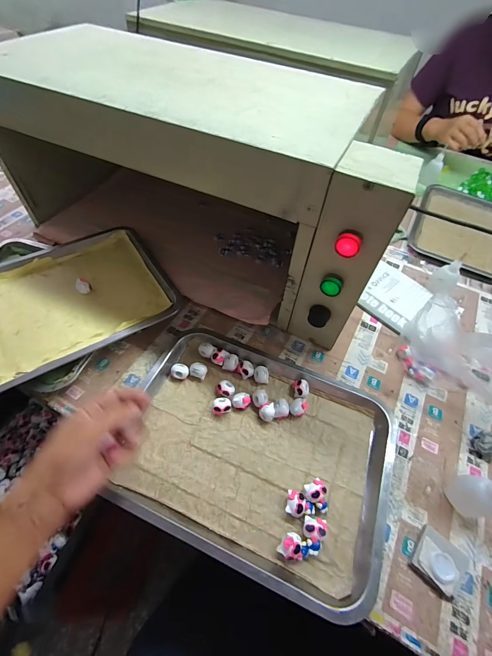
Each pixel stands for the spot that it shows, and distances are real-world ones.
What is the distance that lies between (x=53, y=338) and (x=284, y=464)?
1.256 feet

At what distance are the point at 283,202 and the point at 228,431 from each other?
30.2cm

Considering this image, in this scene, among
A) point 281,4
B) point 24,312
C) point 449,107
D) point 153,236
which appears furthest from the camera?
point 281,4

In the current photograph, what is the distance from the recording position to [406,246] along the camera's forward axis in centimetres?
67.4

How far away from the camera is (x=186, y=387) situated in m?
0.45

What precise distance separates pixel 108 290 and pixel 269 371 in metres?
0.31

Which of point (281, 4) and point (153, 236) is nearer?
point (153, 236)

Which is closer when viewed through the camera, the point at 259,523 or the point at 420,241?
the point at 259,523

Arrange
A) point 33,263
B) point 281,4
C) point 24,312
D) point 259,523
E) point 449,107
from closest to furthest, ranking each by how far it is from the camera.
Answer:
point 259,523 < point 24,312 < point 33,263 < point 449,107 < point 281,4

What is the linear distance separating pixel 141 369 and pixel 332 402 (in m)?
0.29

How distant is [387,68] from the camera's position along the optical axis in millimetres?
515

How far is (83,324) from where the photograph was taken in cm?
48.3

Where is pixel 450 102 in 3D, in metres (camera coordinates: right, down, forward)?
(0.571, -0.630, 0.852)

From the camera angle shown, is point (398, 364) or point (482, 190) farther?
point (482, 190)

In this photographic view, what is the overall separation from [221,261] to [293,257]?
0.22m

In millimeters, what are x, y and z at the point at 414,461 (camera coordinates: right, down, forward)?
(231, 182, 416)

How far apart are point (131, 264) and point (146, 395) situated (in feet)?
1.04

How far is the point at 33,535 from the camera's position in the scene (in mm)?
263

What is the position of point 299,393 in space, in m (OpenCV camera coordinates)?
(0.078, 0.096, 0.447)

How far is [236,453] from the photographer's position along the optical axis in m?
0.40

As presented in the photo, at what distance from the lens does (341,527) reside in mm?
361

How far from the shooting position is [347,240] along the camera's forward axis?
0.34 metres

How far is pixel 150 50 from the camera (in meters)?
0.48
